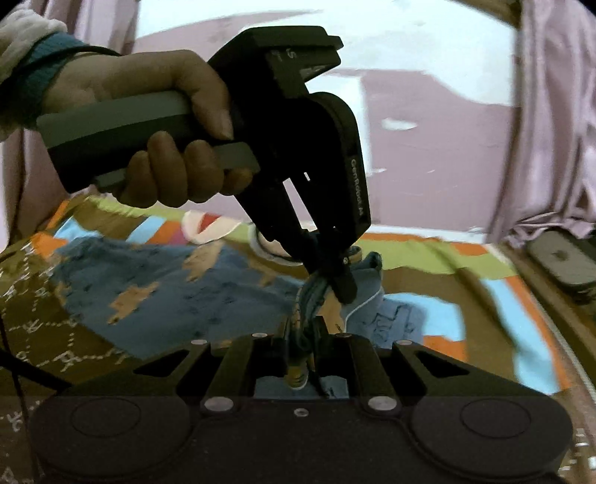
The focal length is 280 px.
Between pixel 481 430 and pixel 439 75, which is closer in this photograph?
pixel 481 430

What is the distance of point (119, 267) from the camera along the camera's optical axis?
1.124 feet

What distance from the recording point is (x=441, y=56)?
0.397 meters

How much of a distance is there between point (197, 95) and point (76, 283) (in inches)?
13.38

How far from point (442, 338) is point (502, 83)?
1.817 ft

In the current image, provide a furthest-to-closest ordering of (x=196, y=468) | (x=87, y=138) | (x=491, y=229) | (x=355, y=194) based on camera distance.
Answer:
(x=491, y=229), (x=355, y=194), (x=87, y=138), (x=196, y=468)

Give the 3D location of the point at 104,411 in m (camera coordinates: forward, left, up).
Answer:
(0.043, 0.044, -0.034)

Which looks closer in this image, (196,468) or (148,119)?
(196,468)

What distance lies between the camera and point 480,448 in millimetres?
36

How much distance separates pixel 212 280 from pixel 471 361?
0.321 m

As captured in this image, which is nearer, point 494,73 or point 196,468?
point 196,468

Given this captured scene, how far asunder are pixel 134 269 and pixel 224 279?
139 millimetres

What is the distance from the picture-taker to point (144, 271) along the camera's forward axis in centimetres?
34.5

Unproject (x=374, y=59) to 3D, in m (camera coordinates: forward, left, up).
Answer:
(0.420, -0.136, 0.370)

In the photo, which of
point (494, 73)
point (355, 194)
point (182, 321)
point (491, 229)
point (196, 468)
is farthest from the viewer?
point (491, 229)

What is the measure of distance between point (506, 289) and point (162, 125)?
42.0 centimetres

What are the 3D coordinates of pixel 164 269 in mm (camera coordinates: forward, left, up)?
(355, 192, -19)

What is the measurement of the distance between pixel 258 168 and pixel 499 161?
0.580 m

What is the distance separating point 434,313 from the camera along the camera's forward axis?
0.306 metres

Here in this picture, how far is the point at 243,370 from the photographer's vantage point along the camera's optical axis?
70 millimetres

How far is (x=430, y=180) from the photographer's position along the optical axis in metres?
0.516

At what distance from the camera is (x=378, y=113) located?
18.42 inches

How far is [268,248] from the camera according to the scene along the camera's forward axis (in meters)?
0.438
